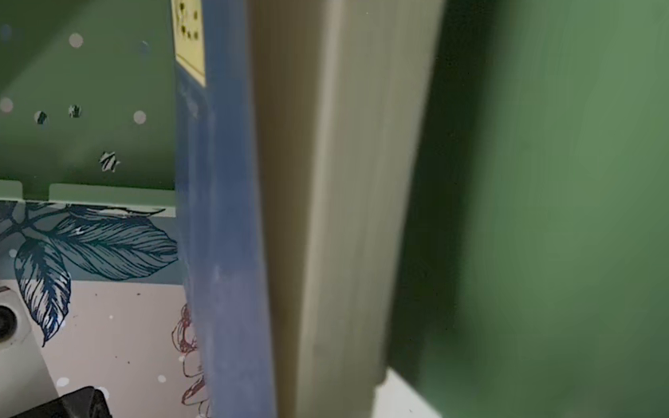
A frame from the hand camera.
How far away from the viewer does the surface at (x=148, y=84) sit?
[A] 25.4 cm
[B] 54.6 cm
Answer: [A] 25.4 cm
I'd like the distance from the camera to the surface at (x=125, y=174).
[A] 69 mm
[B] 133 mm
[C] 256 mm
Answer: [C] 256 mm
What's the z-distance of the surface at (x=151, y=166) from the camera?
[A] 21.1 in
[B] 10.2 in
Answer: [B] 10.2 in
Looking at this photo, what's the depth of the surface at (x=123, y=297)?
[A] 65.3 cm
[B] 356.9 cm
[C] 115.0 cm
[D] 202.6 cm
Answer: [A] 65.3 cm
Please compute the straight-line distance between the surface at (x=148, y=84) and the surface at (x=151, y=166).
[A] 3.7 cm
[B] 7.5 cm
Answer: [A] 3.7 cm
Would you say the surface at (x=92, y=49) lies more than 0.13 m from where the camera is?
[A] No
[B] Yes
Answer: [B] Yes
